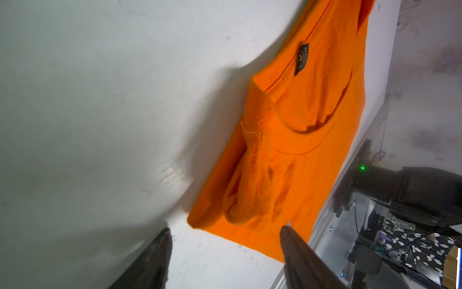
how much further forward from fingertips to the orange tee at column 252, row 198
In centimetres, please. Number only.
0.5
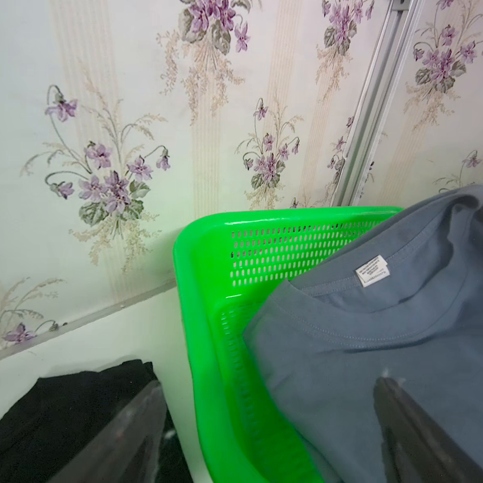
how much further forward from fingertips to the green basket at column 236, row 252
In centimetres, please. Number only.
20.9
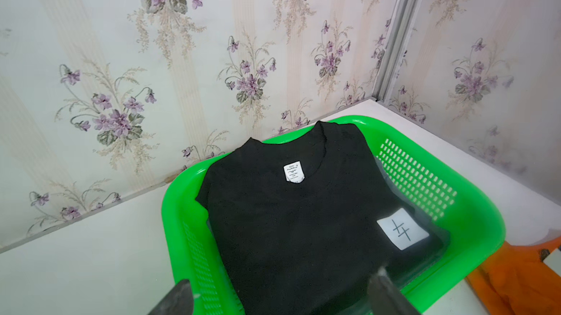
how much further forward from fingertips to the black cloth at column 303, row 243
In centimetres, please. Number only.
16.6
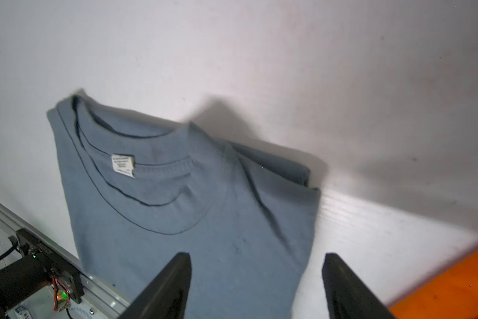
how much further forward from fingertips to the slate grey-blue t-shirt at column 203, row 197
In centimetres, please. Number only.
5.4
